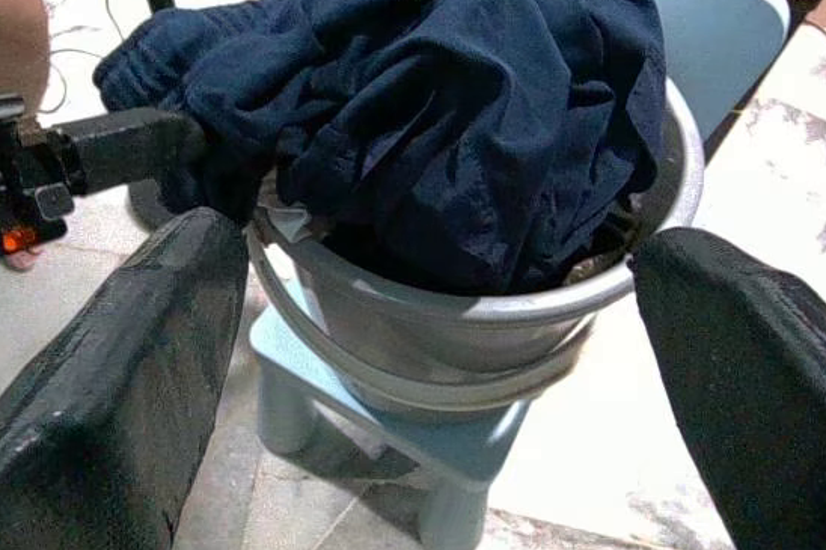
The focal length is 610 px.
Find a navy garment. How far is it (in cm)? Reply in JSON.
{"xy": [454, 100], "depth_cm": 30.3}
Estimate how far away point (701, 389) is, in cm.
8.4
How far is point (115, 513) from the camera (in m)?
0.062
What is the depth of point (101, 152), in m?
0.279
